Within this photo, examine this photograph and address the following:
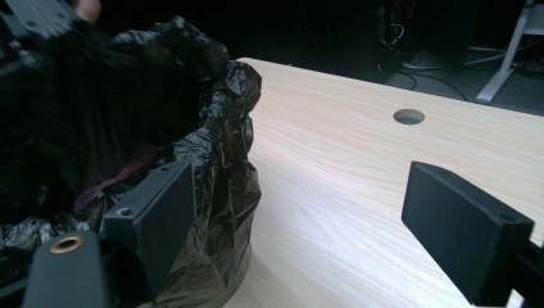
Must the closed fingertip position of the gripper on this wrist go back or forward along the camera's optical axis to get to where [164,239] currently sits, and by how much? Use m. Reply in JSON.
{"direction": "back", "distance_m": 0.044}

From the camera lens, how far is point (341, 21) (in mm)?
1615

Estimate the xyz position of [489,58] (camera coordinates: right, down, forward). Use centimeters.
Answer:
(136.3, -59.7, 173.1)

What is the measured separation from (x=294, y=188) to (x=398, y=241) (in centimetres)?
15.2

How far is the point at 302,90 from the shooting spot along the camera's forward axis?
0.619m

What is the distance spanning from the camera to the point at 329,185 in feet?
1.297

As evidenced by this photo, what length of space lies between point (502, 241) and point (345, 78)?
60.2 centimetres

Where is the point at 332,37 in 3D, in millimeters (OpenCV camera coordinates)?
(375, -709, 1699)

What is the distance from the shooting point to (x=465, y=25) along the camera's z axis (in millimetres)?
1496

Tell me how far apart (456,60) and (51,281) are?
2.030 metres

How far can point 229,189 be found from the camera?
181 millimetres

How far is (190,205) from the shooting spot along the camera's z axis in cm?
8.5

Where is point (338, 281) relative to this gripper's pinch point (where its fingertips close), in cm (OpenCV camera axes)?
(6.1, 12.7, 17.8)

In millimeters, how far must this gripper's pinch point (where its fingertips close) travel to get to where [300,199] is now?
281

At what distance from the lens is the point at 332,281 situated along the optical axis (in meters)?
0.291

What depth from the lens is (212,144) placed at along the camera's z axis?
0.160 metres

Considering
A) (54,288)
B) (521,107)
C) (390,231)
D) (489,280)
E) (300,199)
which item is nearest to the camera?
(54,288)

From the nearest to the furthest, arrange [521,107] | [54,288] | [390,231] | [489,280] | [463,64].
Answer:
[54,288] < [489,280] < [390,231] < [521,107] < [463,64]

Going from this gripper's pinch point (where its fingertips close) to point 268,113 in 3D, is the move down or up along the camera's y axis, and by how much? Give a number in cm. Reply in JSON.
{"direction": "up", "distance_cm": 8.9}

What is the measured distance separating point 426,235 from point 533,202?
0.344 meters

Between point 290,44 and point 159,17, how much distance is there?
30.96 inches

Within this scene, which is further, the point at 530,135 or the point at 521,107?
the point at 521,107

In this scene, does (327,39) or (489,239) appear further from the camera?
(327,39)

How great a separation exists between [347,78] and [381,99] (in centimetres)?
11.5

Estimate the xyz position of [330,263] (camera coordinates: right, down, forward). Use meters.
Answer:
(0.065, 0.121, 0.307)

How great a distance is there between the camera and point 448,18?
5.247 feet

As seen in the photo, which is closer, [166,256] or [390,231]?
[166,256]
